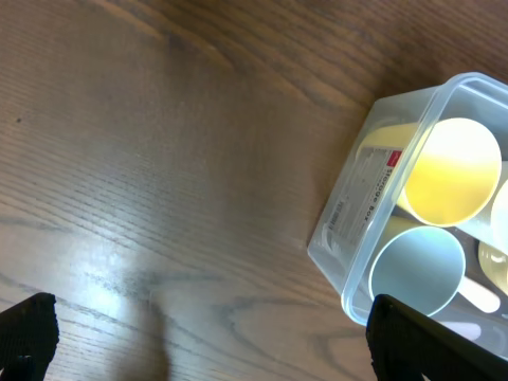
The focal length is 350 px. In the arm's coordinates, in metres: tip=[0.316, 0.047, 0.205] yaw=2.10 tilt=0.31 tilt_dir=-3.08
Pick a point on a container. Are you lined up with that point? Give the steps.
Container: pixel (472, 96)
Going straight down, the gripper lands at: (172, 185)
Gap right in the image ≈ 0.201 m
Gap up in the image ≈ 0.072 m
Image right, in the arm's axes = (cos(yaw), sin(yaw)) = (cos(2.10), sin(2.10)) = (-0.505, 0.863)
Image up, in the arm's axes = (-sin(yaw), cos(yaw)) = (-0.863, -0.505)
Move = gap right × image right + gap up × image up = 0.201 × (-0.505, 0.863) + 0.072 × (-0.863, -0.505) = (-0.164, 0.137) m
Target = tip + move = (0.316, 0.047) + (-0.164, 0.137) = (0.152, 0.184) m
Distance to move = √((-0.164)² + 0.137²) = 0.214 m
Lined up (within 0.02 m)? 0.214 ≥ 0.02, so no
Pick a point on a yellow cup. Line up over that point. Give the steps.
Yellow cup: pixel (451, 185)
Going straight down, the gripper lands at: (172, 185)
Gap right in the image ≈ 0.207 m
Gap up in the image ≈ 0.009 m
Image right, in the arm's axes = (cos(yaw), sin(yaw)) = (cos(2.10), sin(2.10)) = (-0.505, 0.863)
Image up, in the arm's axes = (-sin(yaw), cos(yaw)) = (-0.863, -0.505)
Move = gap right × image right + gap up × image up = 0.207 × (-0.505, 0.863) + 0.009 × (-0.863, -0.505) = (-0.112, 0.174) m
Target = tip + move = (0.316, 0.047) + (-0.112, 0.174) = (0.204, 0.221) m
Distance to move = √((-0.112)² + 0.174²) = 0.207 m
Lined up before the move (within 0.02 m)? 0.207 ≥ 0.02, so no
